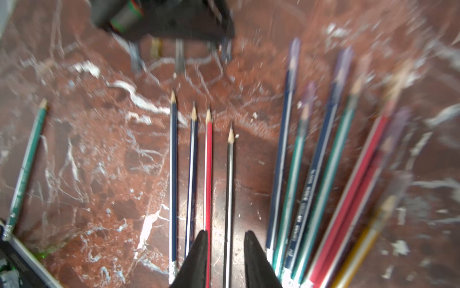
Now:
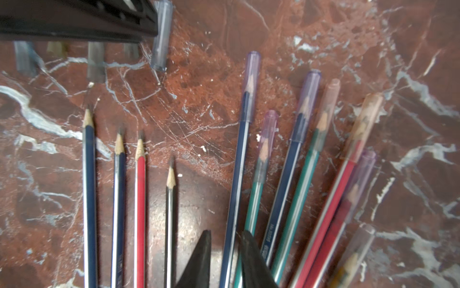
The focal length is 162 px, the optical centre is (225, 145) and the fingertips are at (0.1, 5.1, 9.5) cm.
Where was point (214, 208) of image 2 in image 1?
[264, 160]
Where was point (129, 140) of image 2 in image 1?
[200, 111]
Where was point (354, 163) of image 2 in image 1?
[386, 118]
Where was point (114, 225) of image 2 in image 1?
[190, 170]
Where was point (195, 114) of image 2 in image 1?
[248, 90]
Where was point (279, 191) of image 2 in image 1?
[318, 145]
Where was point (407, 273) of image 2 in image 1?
[449, 220]
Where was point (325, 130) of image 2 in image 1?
[358, 93]
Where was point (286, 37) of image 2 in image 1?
[322, 26]
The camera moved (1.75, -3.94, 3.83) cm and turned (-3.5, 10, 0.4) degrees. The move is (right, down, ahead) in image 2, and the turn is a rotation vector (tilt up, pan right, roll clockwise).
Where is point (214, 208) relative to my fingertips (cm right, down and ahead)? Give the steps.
Same point in image 1: (264, 160)
Lens distortion: small
With the camera's turn undone = (264, 160) rotated by (3.5, -10, -0.4) degrees = (235, 150)
Parallax in y = 150 - 208 = -58 px
Pixels from centre = 150 - 145 = 5 px
Depth = (focal length * move down - pixels from centre * move ahead) / parallax = (162 * (-3.94) - 5 * 3.83) / (-58) = (-638.28 - 19.15) / (-58) = -657.43 / (-58) = 11.3 cm
Right of the camera: about -0.8 cm
Down from the camera: about 4.1 cm
From the fingertips = (right, down, depth) - fingertips = (-0.8, 4.1, 11.3) - (0.1, 5.1, 9.5) = (-0.9, -1.0, 1.8) cm
Between the fingers? no
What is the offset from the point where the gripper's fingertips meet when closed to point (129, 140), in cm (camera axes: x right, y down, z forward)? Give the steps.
Same point in image 1: (200, 111)
Lens distortion: small, but non-square pixels can throw off triangulation
Estimated depth: about 12.4 cm
Right of the camera = (x - centre x) * depth / focal length = (129 - 225) * 12.4 / 162 = -7.3 cm
Down from the camera = (y - centre y) * depth / focal length = (140 - 145) * 12.4 / 162 = -0.4 cm
From the fingertips = (right, down, depth) - fingertips = (-7.3, -0.4, 12.4) - (0.1, 5.1, 9.5) = (-7.4, -5.5, 2.9) cm
Between the fingers? no
